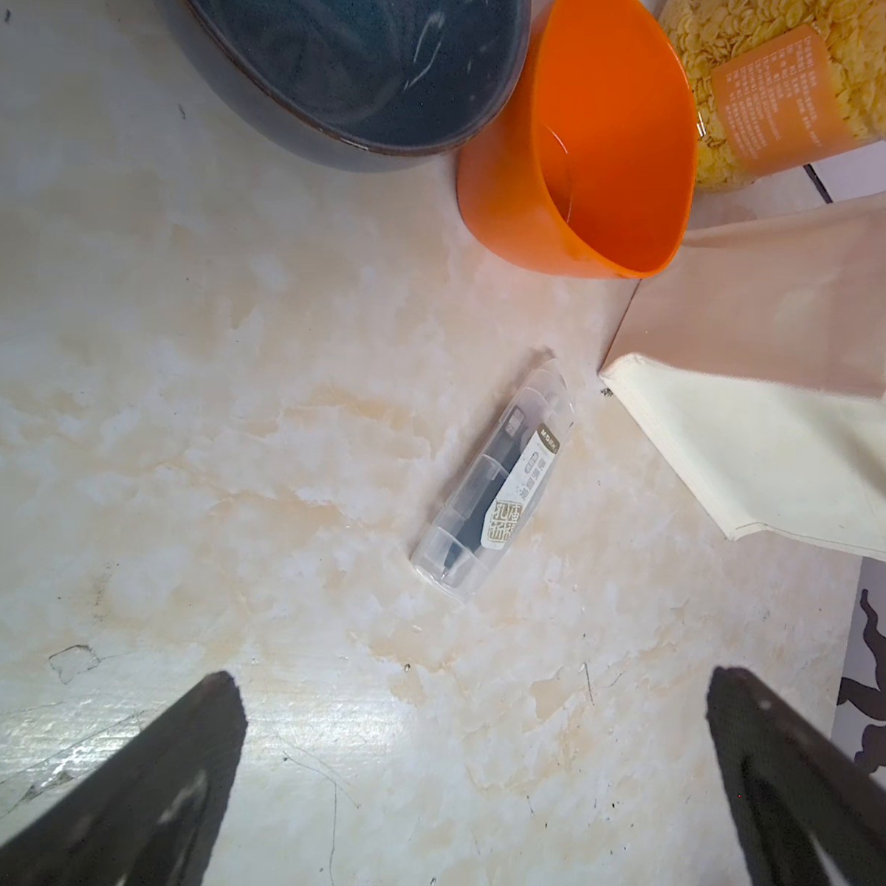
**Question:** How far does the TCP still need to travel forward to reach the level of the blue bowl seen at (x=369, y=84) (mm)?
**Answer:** ~194 mm

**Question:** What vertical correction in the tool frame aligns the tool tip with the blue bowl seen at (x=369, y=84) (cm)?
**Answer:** 11.5 cm up

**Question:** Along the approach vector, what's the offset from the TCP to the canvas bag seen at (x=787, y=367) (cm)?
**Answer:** ~17.3 cm

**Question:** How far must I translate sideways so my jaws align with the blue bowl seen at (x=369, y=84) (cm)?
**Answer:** 4.4 cm left

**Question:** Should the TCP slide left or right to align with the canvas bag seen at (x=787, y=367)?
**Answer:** right

